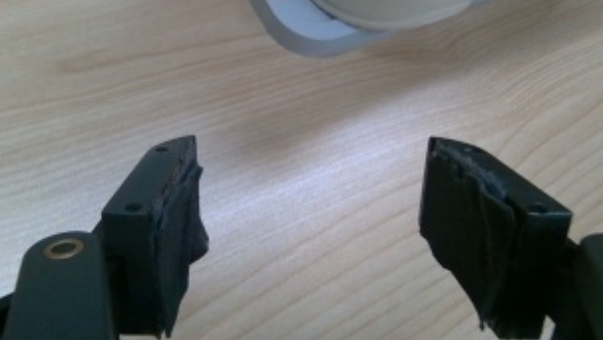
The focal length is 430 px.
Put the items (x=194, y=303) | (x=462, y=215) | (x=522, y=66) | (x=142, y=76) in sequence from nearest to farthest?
1. (x=462, y=215)
2. (x=194, y=303)
3. (x=142, y=76)
4. (x=522, y=66)

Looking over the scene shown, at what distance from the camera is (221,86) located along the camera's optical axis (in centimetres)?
17.4

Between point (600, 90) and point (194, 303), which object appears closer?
point (194, 303)

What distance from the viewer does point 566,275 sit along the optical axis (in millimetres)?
75

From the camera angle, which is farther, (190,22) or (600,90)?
(600,90)

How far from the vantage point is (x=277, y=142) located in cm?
17.2

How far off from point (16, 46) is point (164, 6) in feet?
0.197

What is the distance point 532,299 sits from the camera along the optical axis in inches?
3.12

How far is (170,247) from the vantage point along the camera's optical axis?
0.255ft

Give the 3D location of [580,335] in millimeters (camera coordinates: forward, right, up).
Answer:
(70, 43, -25)

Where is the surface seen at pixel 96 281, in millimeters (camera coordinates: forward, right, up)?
(60, -29, -16)

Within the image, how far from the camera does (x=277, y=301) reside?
0.151m

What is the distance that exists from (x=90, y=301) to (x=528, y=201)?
0.071 meters

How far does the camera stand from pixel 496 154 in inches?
7.94

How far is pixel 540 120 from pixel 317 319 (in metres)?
0.148

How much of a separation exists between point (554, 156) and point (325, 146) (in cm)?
11.3

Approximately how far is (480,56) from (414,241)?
0.107 metres

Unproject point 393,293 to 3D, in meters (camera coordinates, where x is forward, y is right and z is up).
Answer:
(0.164, 0.033, -0.046)

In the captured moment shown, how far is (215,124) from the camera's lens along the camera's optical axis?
0.551 ft

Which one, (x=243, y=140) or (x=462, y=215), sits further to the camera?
(x=243, y=140)

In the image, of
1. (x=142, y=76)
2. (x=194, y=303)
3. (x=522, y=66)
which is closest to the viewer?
(x=194, y=303)

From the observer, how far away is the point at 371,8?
6.93 inches
